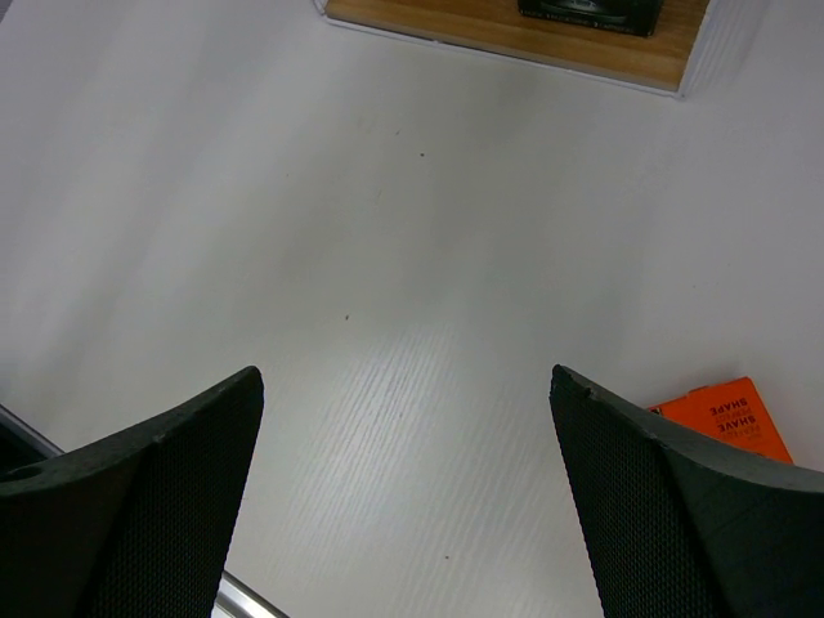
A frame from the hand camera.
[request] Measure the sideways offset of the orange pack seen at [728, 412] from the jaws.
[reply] Right: 18.1 cm
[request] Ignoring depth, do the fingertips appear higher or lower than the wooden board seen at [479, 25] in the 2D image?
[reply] Lower
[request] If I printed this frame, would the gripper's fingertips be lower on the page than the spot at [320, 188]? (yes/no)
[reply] Yes
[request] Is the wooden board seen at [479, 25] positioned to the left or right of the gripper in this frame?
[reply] Right
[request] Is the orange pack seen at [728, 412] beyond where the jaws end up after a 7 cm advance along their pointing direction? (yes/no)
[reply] No
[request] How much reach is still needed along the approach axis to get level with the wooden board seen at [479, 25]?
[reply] 33.1 cm
